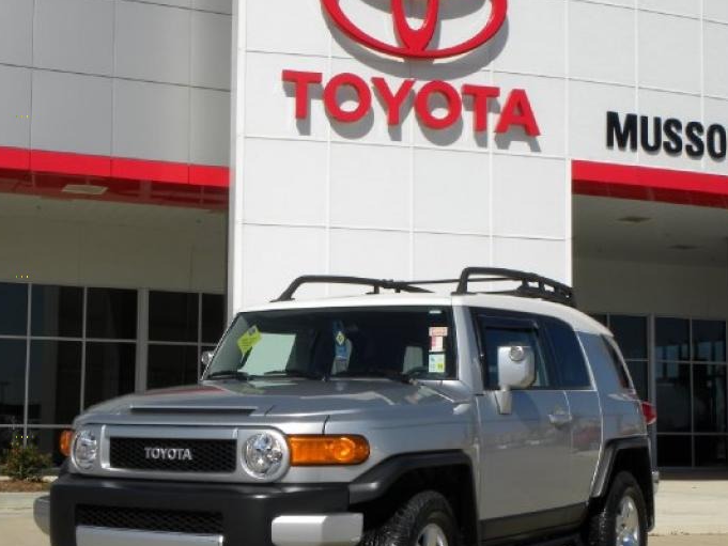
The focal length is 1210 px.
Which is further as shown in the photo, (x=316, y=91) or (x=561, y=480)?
(x=316, y=91)

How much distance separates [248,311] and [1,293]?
53.9 feet

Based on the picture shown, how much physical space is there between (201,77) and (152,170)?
70.7 inches

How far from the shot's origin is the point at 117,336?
24.0 m

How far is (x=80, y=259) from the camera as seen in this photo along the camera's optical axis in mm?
23707

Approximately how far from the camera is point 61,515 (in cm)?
631

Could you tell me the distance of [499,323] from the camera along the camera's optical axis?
7.58 m

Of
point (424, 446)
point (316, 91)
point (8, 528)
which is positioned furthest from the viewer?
point (316, 91)

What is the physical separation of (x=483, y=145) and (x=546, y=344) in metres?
11.0

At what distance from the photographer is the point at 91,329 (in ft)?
78.1

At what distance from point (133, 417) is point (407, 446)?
1454 mm

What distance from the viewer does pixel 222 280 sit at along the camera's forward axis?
24944 millimetres

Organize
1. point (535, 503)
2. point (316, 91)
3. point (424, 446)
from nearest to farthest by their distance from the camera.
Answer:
point (424, 446) < point (535, 503) < point (316, 91)

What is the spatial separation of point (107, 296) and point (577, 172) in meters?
9.79

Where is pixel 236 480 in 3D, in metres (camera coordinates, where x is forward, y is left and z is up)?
(5.89, 0.62, -1.01)

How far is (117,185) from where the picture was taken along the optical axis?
1956 centimetres

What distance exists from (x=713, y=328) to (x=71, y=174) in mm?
18119

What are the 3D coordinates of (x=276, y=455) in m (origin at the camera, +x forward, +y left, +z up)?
(5.85, 0.42, -0.88)

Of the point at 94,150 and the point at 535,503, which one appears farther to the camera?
the point at 94,150

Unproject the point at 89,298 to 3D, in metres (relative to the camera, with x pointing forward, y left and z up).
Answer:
(23.81, 5.40, -0.50)

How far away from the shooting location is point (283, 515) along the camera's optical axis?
570 cm

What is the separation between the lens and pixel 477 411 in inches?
269

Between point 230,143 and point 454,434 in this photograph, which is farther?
point 230,143
